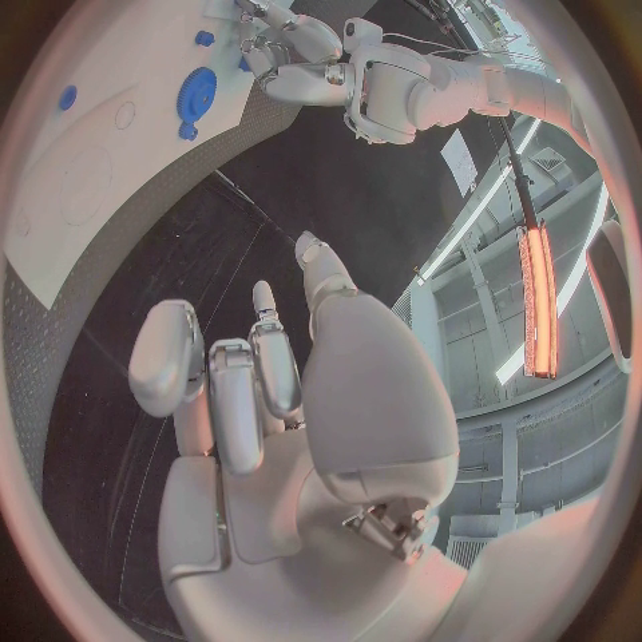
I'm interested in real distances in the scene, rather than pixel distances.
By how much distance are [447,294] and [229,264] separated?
10.682 ft

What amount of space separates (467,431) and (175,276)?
2.48 meters

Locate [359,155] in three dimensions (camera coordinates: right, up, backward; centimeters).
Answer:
(22.7, 67.7, -76.5)

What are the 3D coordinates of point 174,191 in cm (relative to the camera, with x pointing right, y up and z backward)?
(-23.6, 17.3, -21.9)

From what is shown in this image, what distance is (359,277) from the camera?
3.670 ft

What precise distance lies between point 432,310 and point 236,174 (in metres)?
2.84

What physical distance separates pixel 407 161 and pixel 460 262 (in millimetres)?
2559

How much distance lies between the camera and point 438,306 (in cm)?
264.8

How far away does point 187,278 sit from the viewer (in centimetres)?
62.3

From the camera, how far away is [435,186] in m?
0.82

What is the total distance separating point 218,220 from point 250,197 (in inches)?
8.91

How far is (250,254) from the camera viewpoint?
794 millimetres

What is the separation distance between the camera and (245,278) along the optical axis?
771mm

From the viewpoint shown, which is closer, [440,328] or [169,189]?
[169,189]

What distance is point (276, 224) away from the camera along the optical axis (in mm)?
892

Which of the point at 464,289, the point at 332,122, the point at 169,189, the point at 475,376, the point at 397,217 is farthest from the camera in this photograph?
the point at 464,289

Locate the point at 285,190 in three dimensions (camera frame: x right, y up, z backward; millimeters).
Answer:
(-152, 541, -840)

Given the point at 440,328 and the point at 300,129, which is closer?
the point at 300,129

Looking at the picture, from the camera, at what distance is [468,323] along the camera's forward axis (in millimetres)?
2240

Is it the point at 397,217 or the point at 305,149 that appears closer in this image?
the point at 305,149

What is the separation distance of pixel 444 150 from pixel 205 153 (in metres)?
1.20

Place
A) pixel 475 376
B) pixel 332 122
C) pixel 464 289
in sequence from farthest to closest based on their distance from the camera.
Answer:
pixel 464 289 → pixel 475 376 → pixel 332 122

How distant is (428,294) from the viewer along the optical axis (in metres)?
2.50
